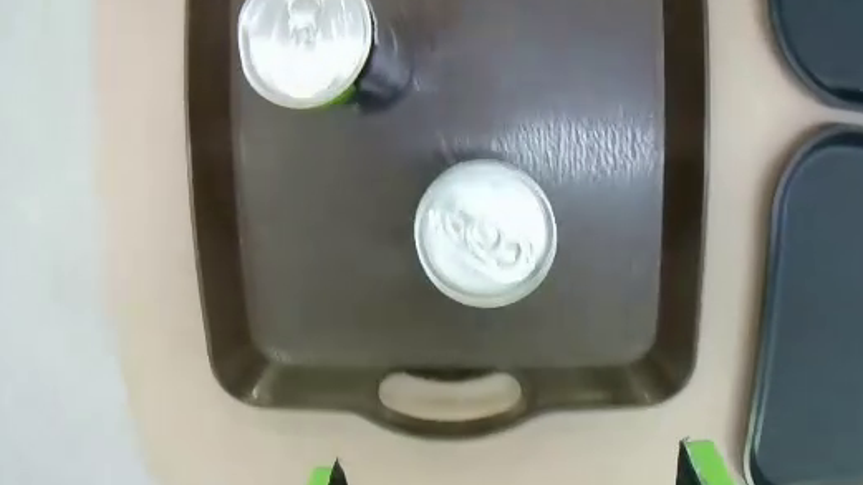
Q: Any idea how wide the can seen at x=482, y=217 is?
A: 5.1 centimeters
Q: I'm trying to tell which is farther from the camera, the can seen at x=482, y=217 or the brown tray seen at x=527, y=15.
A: the brown tray
